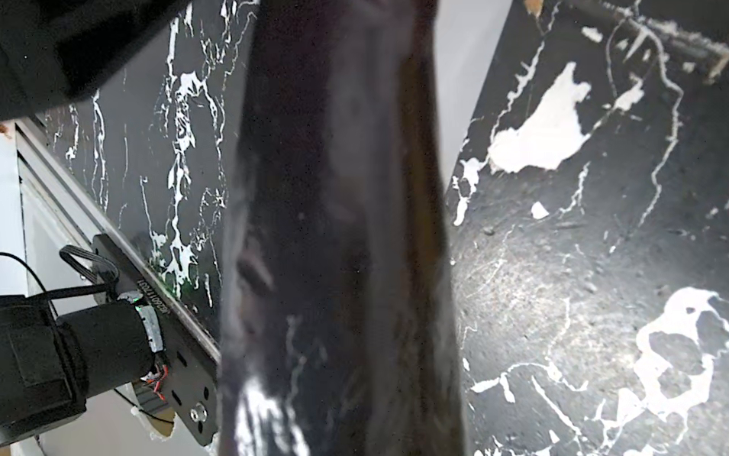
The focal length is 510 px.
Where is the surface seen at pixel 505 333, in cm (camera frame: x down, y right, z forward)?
(4.0, 5.7, 20.3)

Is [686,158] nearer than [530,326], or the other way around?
[686,158]

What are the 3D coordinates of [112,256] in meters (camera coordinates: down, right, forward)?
(0.024, -0.215, 0.439)

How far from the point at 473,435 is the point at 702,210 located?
0.407 feet

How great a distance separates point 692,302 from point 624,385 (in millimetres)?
36

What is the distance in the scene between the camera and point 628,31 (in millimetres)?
160

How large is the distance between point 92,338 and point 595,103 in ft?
1.181

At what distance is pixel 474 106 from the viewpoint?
0.198 meters

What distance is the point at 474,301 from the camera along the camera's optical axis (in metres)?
0.210

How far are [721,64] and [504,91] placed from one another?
0.066 metres

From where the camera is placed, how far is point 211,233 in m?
0.338

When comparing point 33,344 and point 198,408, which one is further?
point 198,408

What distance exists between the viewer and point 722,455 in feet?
0.513

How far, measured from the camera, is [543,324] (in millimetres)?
191

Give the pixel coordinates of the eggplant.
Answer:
[337,254]

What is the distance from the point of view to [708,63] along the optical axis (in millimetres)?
148

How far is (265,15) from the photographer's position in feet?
0.237

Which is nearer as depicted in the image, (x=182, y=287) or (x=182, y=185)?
(x=182, y=185)
